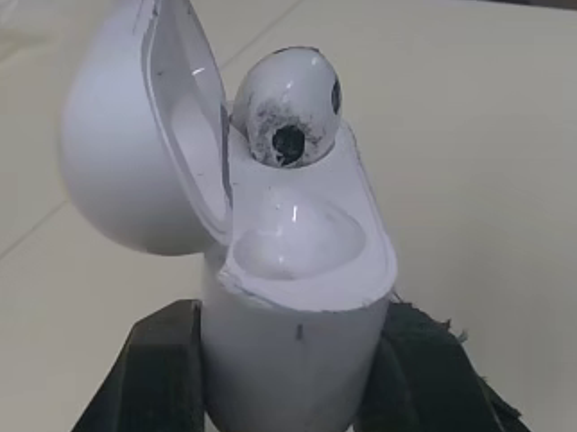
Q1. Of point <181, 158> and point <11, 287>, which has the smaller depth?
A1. That's point <181, 158>.

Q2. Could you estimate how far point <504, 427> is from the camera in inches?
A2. Point <504, 427> sits about 3 inches away.

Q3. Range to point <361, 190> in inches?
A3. It's 3 inches away.

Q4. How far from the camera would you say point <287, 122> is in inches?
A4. The camera is 3 inches from point <287, 122>.

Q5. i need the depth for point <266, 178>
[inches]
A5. Close to 3 inches.

